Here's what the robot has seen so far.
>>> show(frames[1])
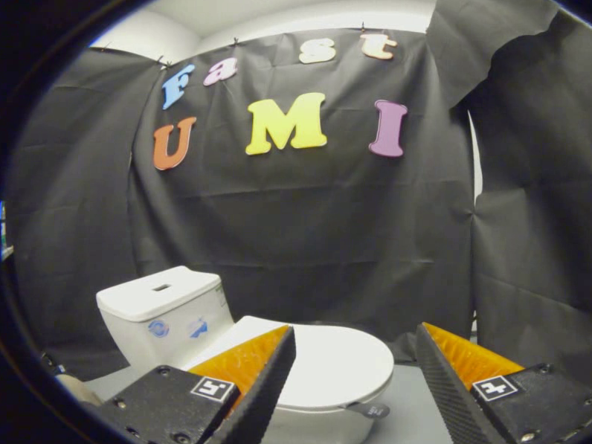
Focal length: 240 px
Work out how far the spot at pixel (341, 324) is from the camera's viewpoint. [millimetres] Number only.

1149

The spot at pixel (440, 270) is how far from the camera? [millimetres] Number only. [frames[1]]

909

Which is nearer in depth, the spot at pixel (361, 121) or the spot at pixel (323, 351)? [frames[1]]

spot at pixel (323, 351)

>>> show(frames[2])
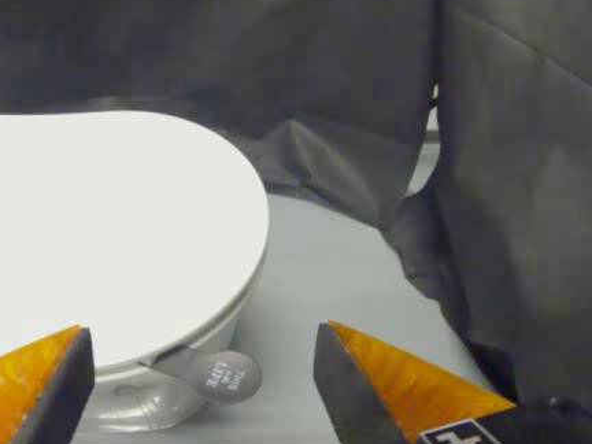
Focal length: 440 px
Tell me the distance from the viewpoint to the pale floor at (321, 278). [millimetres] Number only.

788

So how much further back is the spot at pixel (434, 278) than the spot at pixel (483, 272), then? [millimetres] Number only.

141

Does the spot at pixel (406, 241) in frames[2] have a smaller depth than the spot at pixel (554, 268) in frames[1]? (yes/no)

No

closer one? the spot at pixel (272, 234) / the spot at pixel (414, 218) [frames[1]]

spot at pixel (414, 218)

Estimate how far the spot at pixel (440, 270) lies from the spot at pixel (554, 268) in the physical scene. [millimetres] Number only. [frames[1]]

604

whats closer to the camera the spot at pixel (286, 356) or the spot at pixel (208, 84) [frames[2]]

spot at pixel (286, 356)

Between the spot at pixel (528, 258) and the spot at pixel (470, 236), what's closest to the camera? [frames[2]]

spot at pixel (528, 258)

